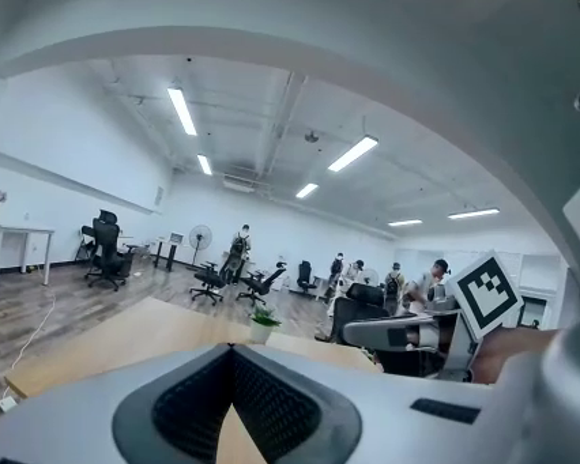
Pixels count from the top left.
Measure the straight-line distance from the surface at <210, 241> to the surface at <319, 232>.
About 334 cm

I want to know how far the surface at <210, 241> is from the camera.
About 577 cm

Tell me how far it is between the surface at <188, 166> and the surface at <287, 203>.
About 325 cm

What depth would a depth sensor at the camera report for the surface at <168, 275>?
About 404 cm

